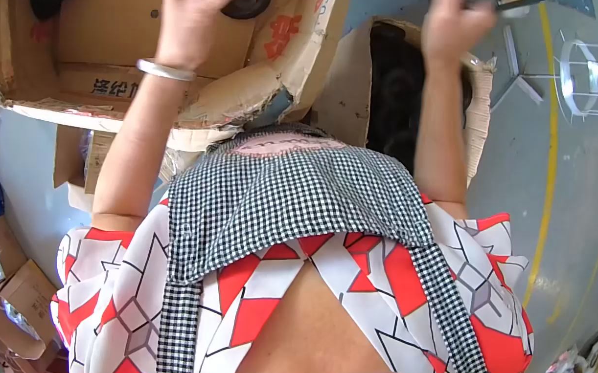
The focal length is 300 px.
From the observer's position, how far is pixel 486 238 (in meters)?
0.27

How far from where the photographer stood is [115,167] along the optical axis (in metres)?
0.28

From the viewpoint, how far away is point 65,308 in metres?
0.17

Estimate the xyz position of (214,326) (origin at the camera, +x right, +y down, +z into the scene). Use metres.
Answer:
(-0.050, 0.085, 0.164)

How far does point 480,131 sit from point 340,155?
2.109 feet

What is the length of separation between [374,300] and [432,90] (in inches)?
9.34

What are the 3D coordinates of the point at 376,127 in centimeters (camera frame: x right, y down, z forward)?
(20.5, -15.7, 77.4)

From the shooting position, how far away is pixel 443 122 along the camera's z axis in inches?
12.21

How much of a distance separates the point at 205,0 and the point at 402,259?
0.26 m

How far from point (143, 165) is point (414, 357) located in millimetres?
298

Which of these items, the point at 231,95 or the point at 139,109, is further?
the point at 231,95

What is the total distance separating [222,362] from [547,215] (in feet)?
8.03

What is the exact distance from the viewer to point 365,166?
25.6cm

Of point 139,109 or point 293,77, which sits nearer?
point 139,109

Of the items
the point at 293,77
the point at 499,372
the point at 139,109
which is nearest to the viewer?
the point at 499,372

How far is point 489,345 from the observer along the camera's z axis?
160 millimetres

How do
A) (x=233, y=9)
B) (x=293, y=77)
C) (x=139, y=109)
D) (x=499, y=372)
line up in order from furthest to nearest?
(x=233, y=9) → (x=293, y=77) → (x=139, y=109) → (x=499, y=372)

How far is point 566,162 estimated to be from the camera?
1.58 m

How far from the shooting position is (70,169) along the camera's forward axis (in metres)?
1.00

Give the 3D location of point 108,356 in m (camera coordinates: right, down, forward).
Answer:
(-0.115, 0.104, 0.136)

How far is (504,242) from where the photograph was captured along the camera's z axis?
0.832 feet

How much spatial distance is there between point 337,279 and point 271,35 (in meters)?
0.53
